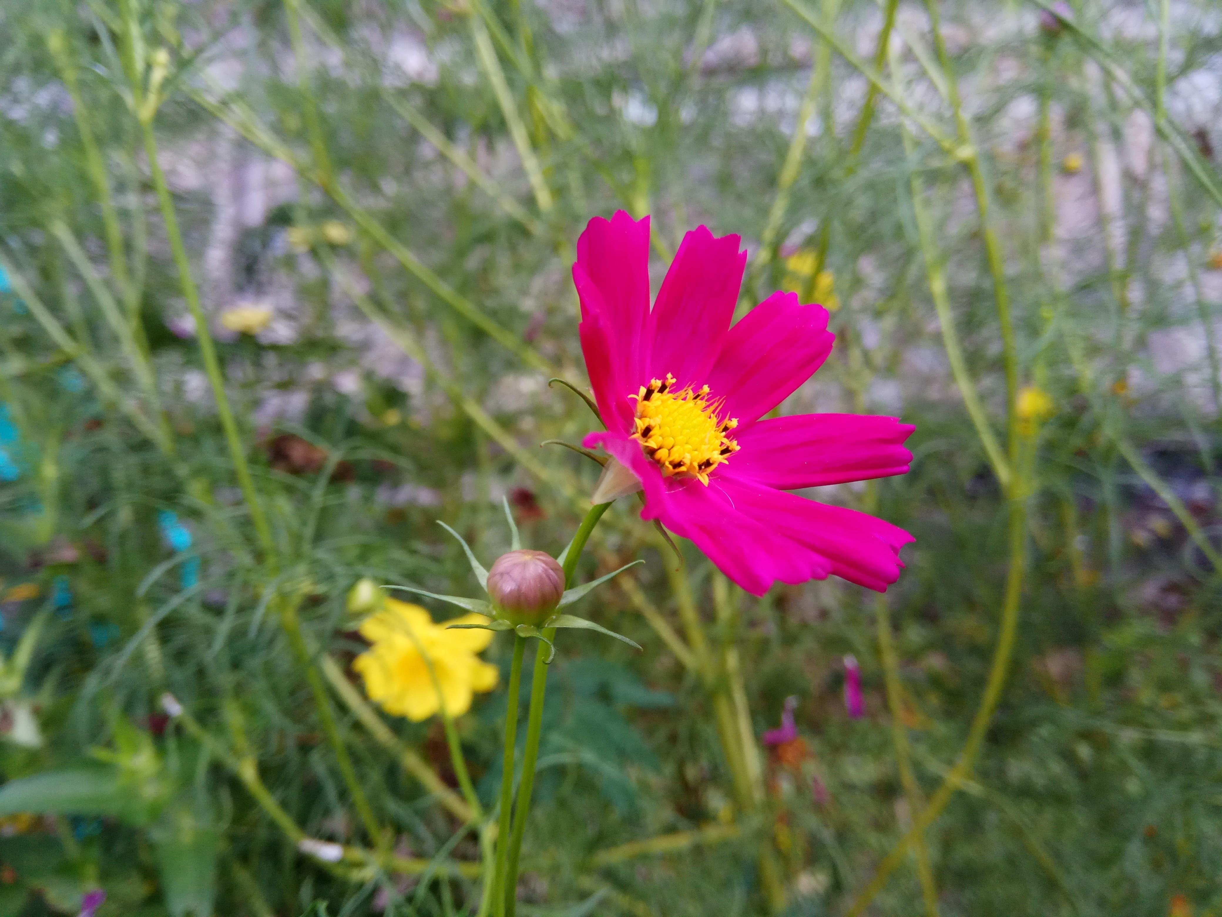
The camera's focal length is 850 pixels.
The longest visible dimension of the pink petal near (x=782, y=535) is 1.3 inches.
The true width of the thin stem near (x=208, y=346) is 0.1 inches.
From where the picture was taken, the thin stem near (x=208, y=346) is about 6.0 inches away.
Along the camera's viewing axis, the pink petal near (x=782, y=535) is 4.4 inches out.
